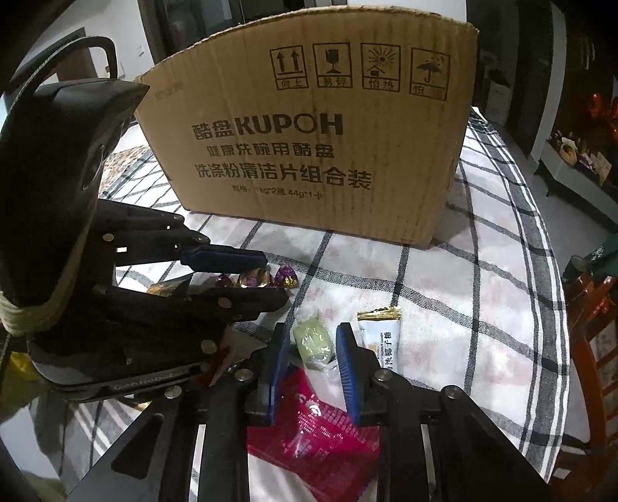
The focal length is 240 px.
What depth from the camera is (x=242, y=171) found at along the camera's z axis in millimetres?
153

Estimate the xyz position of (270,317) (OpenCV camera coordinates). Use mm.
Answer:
(-27, 33, 149)

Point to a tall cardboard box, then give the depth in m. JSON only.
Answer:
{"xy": [317, 147], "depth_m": 0.120}

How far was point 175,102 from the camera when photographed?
0.110m

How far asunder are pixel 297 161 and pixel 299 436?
145 mm

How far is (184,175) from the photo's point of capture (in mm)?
171

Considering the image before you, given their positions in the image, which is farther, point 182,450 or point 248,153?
point 248,153

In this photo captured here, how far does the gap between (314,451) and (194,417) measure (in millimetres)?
52

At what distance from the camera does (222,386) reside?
0.233 ft

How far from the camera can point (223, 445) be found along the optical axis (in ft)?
0.154

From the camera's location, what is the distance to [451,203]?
18.9 cm

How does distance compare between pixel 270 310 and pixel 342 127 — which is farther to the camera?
pixel 270 310

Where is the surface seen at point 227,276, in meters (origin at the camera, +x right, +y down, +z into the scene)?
(-0.060, 0.008, 0.162)

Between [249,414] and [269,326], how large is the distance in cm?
8.2

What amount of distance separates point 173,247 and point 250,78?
0.105 m

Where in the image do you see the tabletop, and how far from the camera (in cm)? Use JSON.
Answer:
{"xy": [483, 270], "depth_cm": 14.6}

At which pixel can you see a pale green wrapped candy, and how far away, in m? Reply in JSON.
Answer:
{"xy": [312, 342], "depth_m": 0.127}

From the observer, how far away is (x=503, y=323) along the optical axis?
0.121m

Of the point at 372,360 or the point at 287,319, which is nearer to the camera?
the point at 372,360

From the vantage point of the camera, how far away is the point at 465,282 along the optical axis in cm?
14.4
